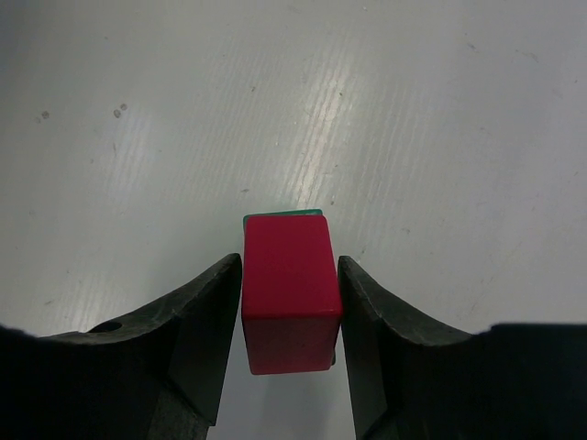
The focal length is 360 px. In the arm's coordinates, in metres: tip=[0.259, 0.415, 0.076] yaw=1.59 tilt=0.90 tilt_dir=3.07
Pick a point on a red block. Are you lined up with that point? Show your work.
Red block: pixel (292, 306)
Going straight down, the gripper lands at: (287, 263)
Gap right in the picture ≈ -0.001 m
Gap up in the picture ≈ -0.009 m
Picture right, in the arm's axes = (cos(yaw), sin(yaw)) = (cos(1.59), sin(1.59)) = (-0.019, 1.000)
Picture up, in the arm's axes = (-sin(yaw), cos(yaw)) = (-1.000, -0.019)
Move = gap right × picture right + gap up × picture up = -0.001 × (-0.019, 1.000) + (-0.009) × (-1.000, -0.019) = (0.009, -0.001) m
Goal = tip + move = (0.259, 0.415) + (0.009, -0.001) = (0.268, 0.414) m
Distance to move = √(0.009² + (-0.001)²) = 0.009 m
Lined up (within 0.02 m)? 0.009 < 0.02, so yes
